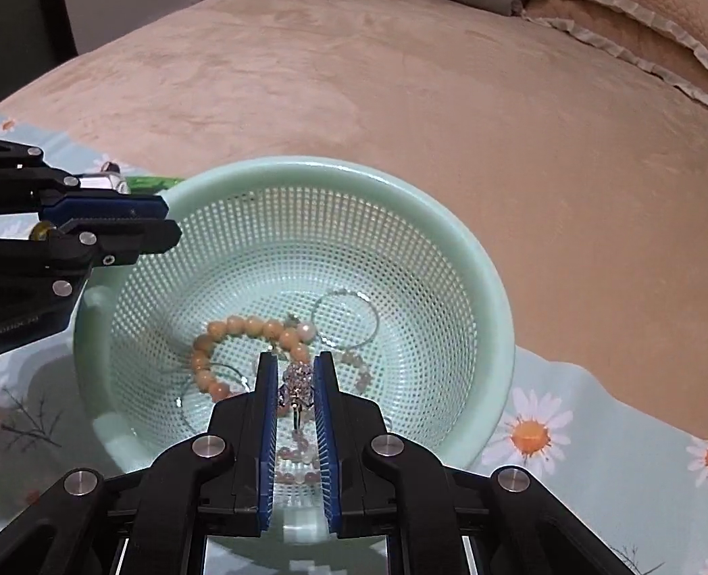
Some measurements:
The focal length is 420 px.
the point at (397, 411) vs the point at (60, 121) farther = The point at (60, 121).
farther one between the point at (343, 415) and the point at (217, 223) = The point at (217, 223).
the point at (217, 223) → the point at (343, 415) length = 7.5 inches.
distance from camera to the point at (637, 359) = 10.4 inches.
estimated 3D distance, the point at (223, 340) to the point at (397, 411) = 4.5 inches.
